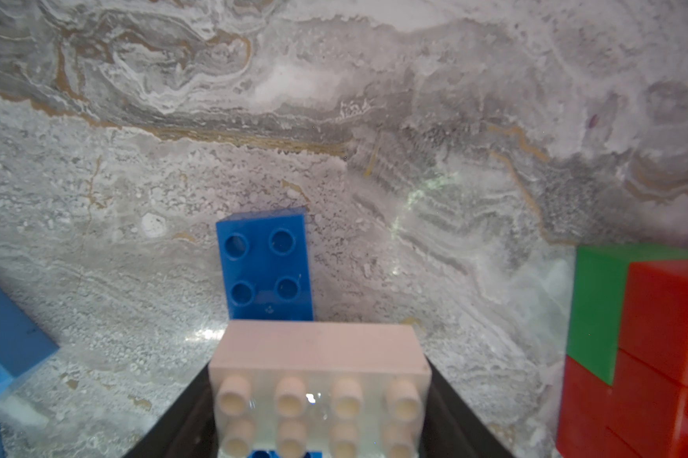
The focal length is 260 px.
<question>Held up as a printed transparency and seen from its printed side, which side of the blue lego block near (261, 238) would the green brick near (604, 262) be on, left or right?</question>
<answer>Right.</answer>
<question>After rotating the picture half a turn, is the green brick near (604, 262) on the left or right of the blue lego block near (261, 238)?</question>
<answer>Left.</answer>
